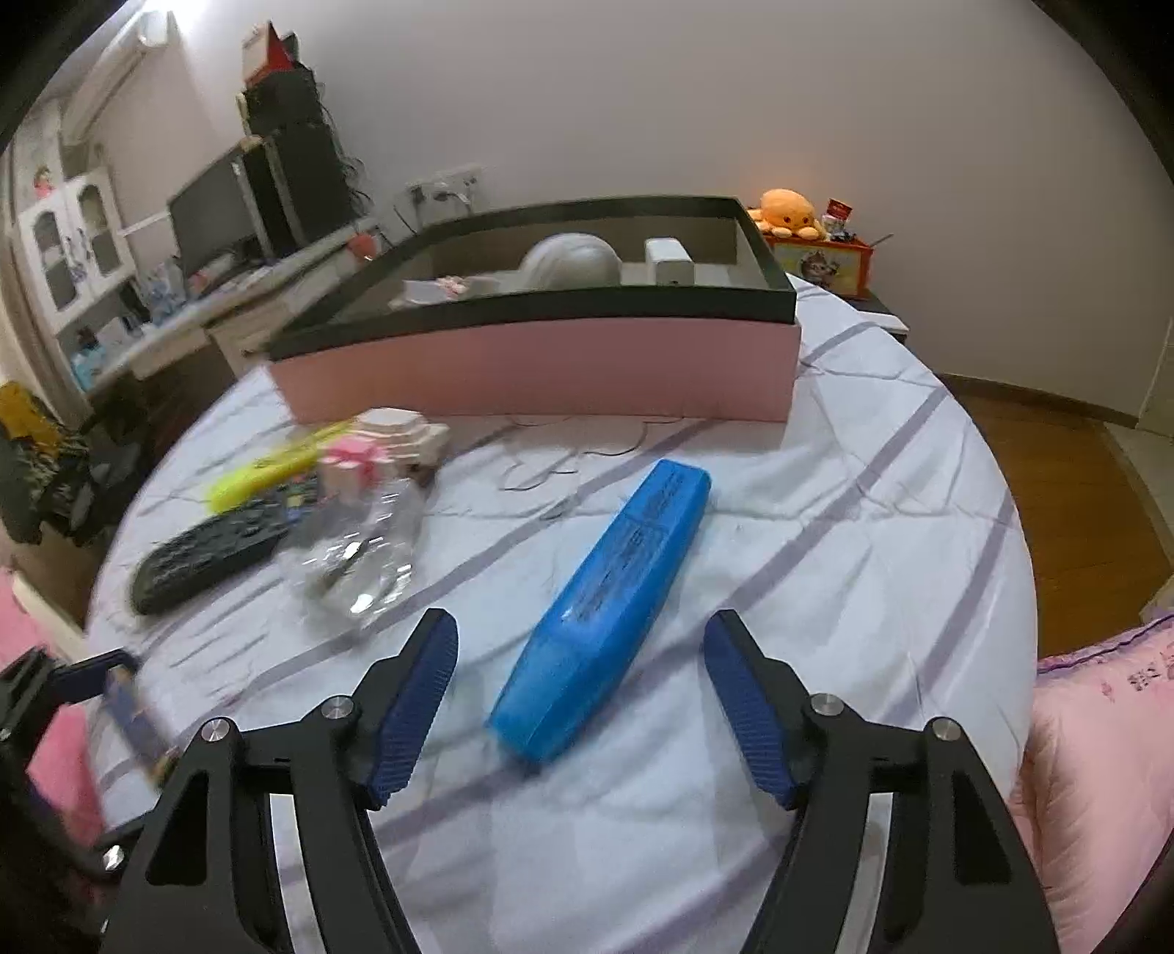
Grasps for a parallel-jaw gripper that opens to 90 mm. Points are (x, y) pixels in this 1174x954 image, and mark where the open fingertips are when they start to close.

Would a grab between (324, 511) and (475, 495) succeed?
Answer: No

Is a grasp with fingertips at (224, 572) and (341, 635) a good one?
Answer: No

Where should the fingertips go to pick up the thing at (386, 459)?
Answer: [[307, 478], [419, 475]]

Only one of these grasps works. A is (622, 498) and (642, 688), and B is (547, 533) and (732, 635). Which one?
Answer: B

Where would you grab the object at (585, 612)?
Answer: [[551, 568], [696, 628]]

